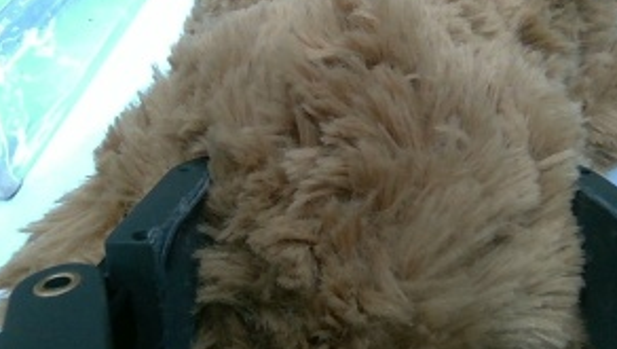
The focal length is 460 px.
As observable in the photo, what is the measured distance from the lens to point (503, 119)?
8.2cm

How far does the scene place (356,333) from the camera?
0.250 feet

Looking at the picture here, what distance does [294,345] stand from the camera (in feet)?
0.262

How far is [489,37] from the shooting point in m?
0.095

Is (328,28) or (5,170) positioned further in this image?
(5,170)

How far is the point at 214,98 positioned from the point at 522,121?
0.060 metres

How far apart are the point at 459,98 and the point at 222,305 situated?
57mm

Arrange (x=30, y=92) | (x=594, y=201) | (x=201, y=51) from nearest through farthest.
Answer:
(x=594, y=201)
(x=201, y=51)
(x=30, y=92)

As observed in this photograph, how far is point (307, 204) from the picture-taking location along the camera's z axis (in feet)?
0.266

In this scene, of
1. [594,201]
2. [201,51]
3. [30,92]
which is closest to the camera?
[594,201]

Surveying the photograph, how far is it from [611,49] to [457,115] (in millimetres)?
112

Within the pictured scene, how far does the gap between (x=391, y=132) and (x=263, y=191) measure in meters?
0.026

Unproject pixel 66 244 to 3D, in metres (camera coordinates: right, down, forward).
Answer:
(-0.051, 0.015, 0.101)

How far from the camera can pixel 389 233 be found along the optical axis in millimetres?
78

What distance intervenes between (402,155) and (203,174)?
38mm

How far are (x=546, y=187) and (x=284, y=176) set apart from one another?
0.048 metres

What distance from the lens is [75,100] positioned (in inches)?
10.73

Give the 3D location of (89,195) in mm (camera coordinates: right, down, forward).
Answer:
(-53, 5, 114)

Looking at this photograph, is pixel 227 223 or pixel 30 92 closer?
pixel 227 223

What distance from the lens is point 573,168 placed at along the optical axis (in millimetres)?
84

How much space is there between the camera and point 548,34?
0.118 metres

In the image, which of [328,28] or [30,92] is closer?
[328,28]

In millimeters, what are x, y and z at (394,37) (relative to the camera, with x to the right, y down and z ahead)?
(17, -27, 87)
